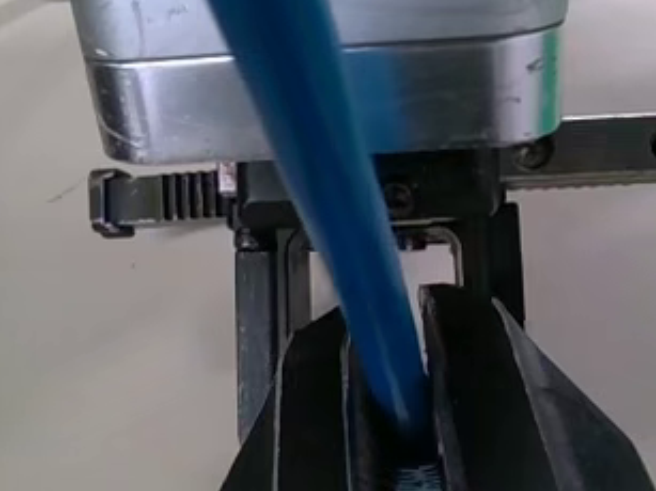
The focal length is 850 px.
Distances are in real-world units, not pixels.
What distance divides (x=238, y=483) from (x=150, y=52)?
0.041 metres

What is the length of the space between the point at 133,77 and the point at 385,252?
0.107 ft

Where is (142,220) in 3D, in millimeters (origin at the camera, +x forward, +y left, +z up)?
(152, 34, 4)

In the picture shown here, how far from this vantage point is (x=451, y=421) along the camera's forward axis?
2.80 inches

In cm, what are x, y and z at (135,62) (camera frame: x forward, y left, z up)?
(8.1, 1.8, 1.7)

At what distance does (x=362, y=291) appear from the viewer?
0.223 ft

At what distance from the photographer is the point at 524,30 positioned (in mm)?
79

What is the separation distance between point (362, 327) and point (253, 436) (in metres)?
0.015

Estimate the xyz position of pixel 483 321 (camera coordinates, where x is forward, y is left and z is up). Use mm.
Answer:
(86, -16, -8)

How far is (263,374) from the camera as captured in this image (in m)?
0.124

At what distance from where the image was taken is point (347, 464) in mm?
70

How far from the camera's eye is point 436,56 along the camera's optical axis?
79mm

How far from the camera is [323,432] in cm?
7.4

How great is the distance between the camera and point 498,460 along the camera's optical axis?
0.221ft

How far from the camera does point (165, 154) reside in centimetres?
8.4
